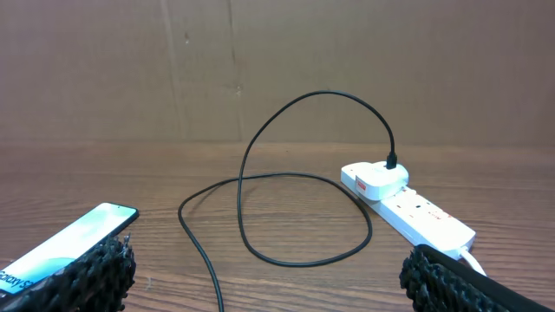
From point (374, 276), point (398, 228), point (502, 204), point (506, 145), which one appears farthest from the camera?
point (506, 145)

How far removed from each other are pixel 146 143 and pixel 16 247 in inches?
13.41

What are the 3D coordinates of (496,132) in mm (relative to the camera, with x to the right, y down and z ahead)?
(453, -46, 569)

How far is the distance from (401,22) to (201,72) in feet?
1.330

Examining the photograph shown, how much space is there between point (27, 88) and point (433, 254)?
89.5cm

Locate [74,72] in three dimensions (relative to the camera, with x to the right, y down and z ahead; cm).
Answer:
(-46.2, -19.0, 64.1)

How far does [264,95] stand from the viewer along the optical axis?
60.4 cm

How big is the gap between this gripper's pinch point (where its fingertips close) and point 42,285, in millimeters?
61

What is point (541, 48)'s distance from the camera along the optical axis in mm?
500

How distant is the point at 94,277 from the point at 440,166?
0.552 metres

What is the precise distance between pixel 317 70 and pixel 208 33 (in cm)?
23.4

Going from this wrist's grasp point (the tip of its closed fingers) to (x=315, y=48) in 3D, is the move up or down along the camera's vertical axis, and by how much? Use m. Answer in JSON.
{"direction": "up", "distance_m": 0.244}

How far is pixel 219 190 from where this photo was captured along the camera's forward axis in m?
0.471

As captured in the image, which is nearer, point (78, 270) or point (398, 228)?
point (78, 270)

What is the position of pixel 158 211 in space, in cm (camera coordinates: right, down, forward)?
(-17.7, 8.7, 42.6)

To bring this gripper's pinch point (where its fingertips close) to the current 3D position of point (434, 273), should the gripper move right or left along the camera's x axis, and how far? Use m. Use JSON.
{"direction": "right", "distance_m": 0.047}

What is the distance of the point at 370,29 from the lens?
1.723 ft

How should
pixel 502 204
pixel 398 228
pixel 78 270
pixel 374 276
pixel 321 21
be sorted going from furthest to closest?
pixel 321 21 > pixel 502 204 > pixel 398 228 > pixel 374 276 > pixel 78 270

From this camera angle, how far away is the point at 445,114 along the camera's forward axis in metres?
0.569

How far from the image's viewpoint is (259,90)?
60.1cm

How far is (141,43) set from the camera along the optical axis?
0.594m

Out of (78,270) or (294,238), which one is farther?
(294,238)

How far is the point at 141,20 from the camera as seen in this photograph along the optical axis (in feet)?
1.887

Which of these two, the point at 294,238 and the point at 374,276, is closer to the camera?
the point at 374,276

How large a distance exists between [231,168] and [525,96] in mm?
579

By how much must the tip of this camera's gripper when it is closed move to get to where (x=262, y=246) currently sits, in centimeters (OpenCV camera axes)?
(-1.5, 7.9, 25.5)

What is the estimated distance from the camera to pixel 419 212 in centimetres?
35.4
